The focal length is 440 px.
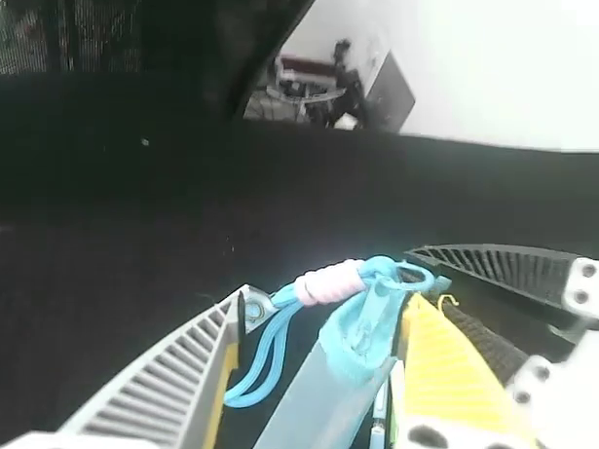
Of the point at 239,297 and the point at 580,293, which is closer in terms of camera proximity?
the point at 239,297

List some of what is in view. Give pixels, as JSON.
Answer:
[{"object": "pink bead", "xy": [325, 282]}, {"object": "blue cord", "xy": [262, 355]}]

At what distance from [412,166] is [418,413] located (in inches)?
20.91

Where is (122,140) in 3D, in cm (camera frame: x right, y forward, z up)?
(-19.9, 49.5, 9.4)

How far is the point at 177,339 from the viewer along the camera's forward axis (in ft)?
0.33

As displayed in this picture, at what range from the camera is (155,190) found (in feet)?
1.65

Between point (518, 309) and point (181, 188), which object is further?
point (181, 188)

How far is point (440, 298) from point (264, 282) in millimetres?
270

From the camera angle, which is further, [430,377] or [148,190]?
[148,190]

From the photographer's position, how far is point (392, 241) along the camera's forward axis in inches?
20.67

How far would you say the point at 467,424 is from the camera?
3.20 inches

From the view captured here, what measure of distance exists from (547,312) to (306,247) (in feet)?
1.07

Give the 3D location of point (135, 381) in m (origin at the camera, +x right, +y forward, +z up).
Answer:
(-0.032, 0.087, -0.031)

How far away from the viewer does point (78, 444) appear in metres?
0.07

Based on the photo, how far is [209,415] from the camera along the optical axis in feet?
0.31

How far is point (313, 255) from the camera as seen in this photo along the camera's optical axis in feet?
1.64

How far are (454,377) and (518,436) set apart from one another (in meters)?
0.02

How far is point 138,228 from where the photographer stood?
1.633ft
